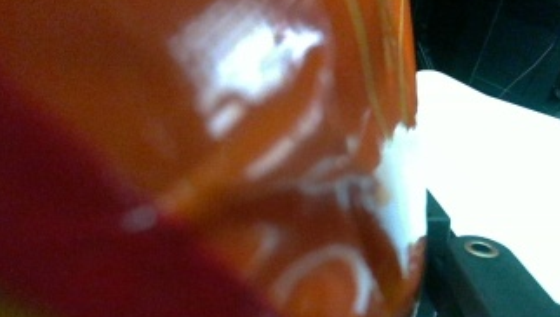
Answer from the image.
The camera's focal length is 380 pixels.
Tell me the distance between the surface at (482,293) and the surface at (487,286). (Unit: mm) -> About 3 millimeters.
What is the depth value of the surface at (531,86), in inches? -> It's 53.5 inches away.
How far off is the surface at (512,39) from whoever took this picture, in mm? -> About 1322 millimeters.
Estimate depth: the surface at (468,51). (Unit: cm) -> Approximately 143.1 centimeters.
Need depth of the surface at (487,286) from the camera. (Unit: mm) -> About 62 millimeters from the camera.
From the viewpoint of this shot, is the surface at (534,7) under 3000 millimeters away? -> Yep
